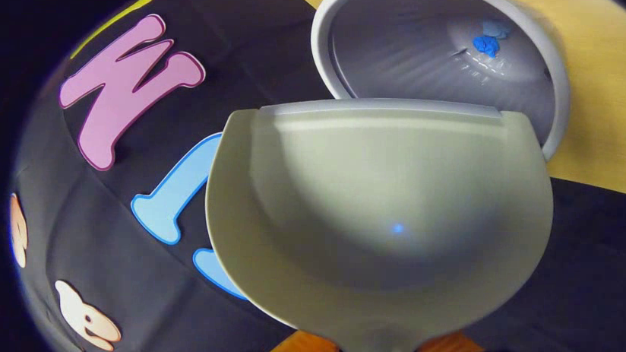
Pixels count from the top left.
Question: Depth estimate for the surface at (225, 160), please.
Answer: 15.8cm

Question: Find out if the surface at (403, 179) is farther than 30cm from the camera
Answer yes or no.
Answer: no

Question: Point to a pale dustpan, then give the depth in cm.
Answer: (381, 205), 14.4cm

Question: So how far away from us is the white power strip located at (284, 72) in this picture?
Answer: not in view

